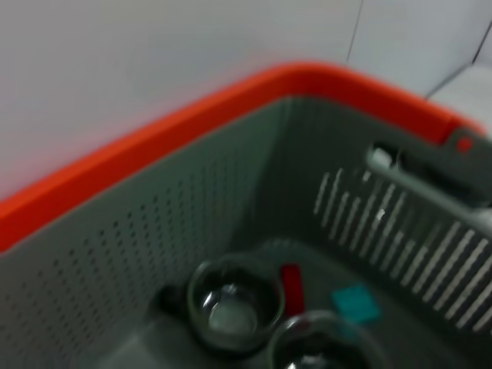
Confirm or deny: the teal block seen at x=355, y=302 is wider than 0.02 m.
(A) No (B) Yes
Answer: (B)
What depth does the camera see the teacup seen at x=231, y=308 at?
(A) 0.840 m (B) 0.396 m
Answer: (B)
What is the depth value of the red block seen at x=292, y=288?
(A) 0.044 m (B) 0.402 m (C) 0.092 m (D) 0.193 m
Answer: (B)
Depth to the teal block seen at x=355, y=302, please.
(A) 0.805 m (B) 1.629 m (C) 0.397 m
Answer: (C)
